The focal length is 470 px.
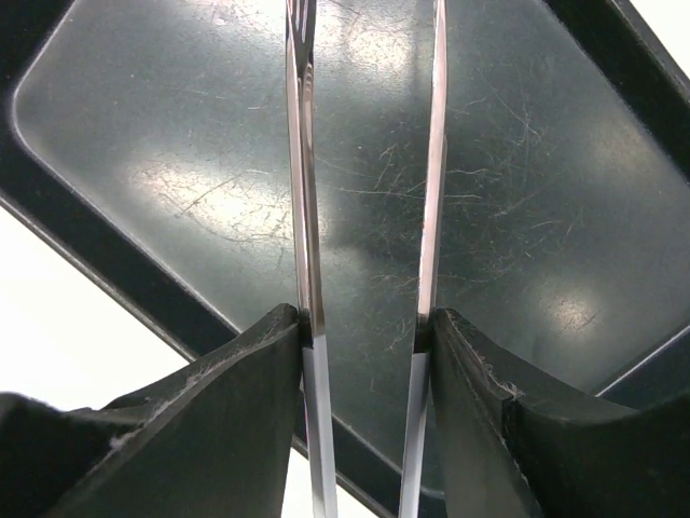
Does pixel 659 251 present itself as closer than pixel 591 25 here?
No

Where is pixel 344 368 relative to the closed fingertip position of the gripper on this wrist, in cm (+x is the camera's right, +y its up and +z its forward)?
(-0.6, -4.1, 10.3)

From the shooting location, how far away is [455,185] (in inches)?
8.55

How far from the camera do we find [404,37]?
0.655ft

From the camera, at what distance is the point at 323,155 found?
0.717 feet

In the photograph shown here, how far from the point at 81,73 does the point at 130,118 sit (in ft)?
0.091

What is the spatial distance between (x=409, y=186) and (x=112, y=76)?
0.144 meters

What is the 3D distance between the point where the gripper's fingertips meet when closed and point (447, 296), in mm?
97

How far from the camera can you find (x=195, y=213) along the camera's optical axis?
0.233 metres

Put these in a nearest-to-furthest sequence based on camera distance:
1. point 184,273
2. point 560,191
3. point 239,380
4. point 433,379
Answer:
point 239,380
point 433,379
point 560,191
point 184,273

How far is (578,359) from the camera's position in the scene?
0.239 meters

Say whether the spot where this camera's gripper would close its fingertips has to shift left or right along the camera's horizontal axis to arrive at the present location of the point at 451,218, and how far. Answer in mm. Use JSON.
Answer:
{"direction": "right", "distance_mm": 45}

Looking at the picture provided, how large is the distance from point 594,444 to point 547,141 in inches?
7.53

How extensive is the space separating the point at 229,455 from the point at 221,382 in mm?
14

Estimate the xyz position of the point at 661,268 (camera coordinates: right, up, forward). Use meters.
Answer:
(0.156, -0.004, 0.220)

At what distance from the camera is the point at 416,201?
8.70 inches

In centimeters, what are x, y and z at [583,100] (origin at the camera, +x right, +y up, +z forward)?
(10.6, 7.0, 20.0)

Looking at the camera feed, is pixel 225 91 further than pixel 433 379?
Yes

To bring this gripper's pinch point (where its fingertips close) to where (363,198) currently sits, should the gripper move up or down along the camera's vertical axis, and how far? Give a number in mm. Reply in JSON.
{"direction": "up", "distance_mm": 47}

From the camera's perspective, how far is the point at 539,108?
0.666ft

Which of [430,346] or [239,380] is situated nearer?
[239,380]

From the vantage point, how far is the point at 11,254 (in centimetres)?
25.0

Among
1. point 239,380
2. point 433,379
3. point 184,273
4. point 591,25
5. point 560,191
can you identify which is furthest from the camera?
point 184,273

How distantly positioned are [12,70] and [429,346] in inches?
8.68

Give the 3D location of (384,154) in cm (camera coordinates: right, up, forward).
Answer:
(1.9, 4.8, 21.6)

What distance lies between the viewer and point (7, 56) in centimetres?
21.2

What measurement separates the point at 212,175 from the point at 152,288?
0.208ft
